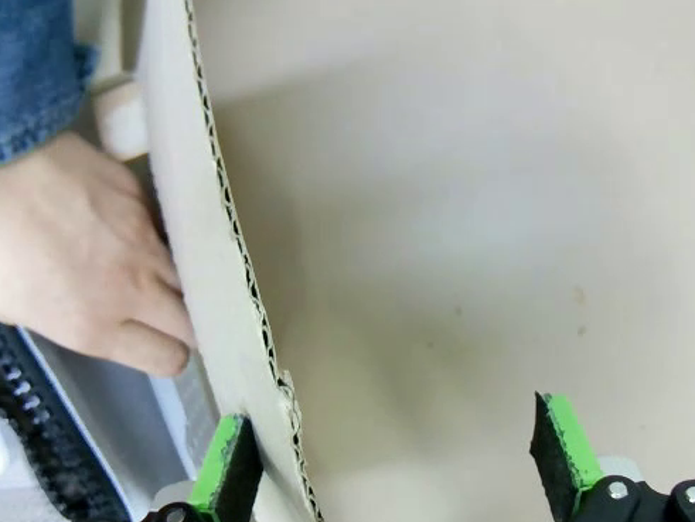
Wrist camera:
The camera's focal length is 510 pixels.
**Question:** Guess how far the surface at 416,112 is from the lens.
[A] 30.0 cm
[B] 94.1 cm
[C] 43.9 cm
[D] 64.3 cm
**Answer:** A

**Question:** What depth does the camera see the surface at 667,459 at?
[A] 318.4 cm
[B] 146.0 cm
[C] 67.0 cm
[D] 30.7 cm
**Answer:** D

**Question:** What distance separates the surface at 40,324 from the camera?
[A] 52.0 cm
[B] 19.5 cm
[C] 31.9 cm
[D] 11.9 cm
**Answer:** B

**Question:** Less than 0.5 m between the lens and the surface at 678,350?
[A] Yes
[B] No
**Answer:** A

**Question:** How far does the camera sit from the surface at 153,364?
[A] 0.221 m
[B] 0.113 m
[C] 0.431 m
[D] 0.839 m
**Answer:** A

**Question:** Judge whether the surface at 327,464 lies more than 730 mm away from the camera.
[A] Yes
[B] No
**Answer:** B

